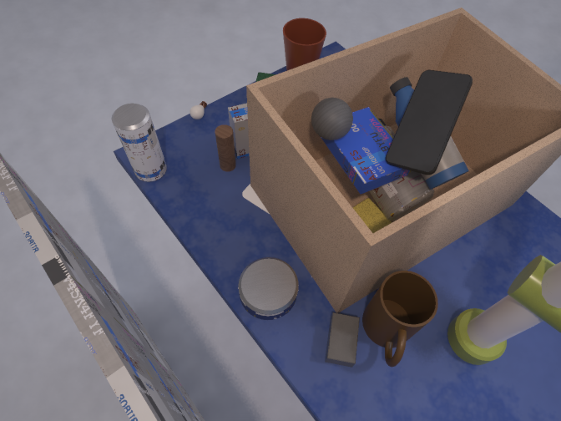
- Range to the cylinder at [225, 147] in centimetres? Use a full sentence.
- The picture puts the cylinder at [225, 147] at a depth of 66.6 centimetres.
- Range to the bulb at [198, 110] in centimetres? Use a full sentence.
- The picture puts the bulb at [198, 110] at a depth of 76.2 centimetres.
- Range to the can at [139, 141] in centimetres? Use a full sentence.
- The picture puts the can at [139, 141] at a depth of 61.6 centimetres.
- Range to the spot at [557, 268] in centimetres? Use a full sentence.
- The picture puts the spot at [557, 268] at a depth of 37.8 centimetres.
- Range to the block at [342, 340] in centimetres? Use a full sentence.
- The picture puts the block at [342, 340] at a depth of 55.1 centimetres.
